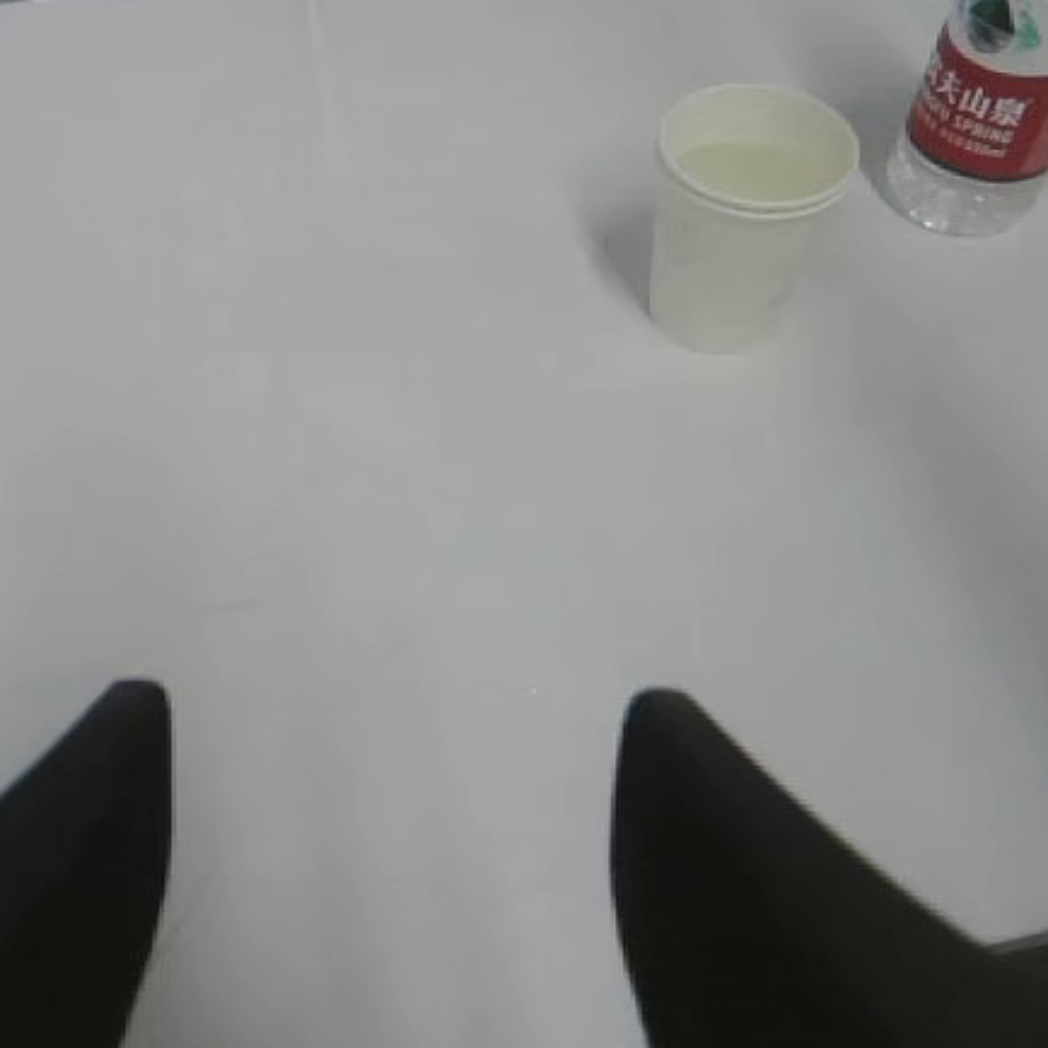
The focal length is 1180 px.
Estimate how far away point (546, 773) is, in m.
0.362
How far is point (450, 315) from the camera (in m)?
0.488
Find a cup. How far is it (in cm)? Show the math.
Location: (744, 216)
Opposite edges: (666, 332), (787, 90)
Size in the image = sqrt((787 - 666)^2 + (332 - 90)^2) = 271 px
True size: about 9.9 cm
Distance from the camera = focal length * true size / size in the image = 1180 * 9.9 / 271 = 43.1 cm
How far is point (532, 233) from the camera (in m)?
0.521
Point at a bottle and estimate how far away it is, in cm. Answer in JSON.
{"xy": [1017, 71], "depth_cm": 45.6}
